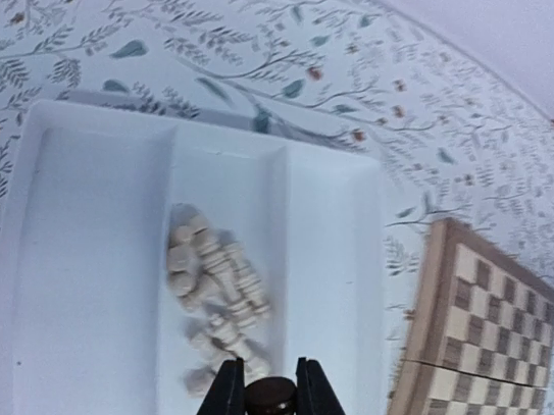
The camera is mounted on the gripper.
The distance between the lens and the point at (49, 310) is 18.5 cm.
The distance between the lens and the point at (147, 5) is 26.8 cm.
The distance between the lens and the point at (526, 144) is 48.8 cm.
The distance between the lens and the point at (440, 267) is 29.5 cm.
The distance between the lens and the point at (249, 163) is 26.4 cm.
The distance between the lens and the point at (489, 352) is 29.8 cm.
